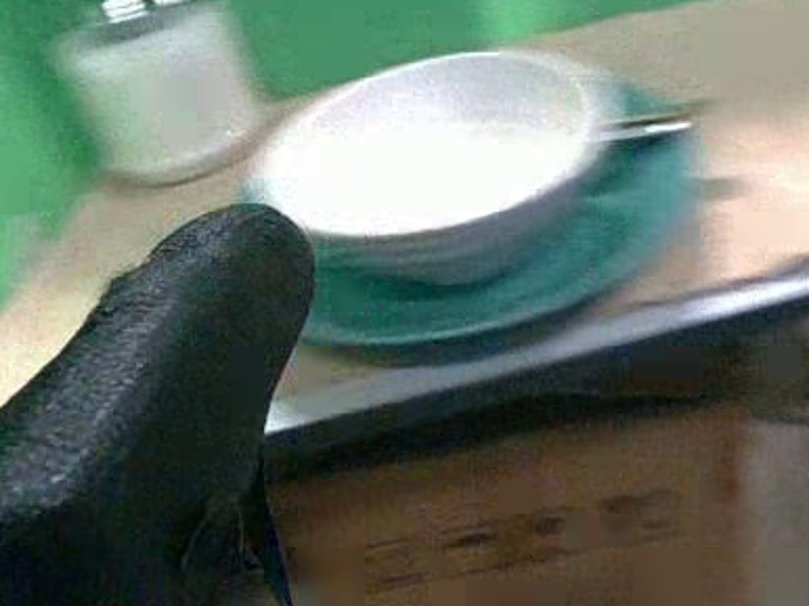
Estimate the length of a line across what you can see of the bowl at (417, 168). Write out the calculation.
True span ~ 15.1 cm
Edge pixels: (256, 168), (592, 168)
Apparent span = 592 - 256 = 336 px
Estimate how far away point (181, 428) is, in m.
0.07
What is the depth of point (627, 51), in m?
0.58
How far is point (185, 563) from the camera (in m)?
0.07
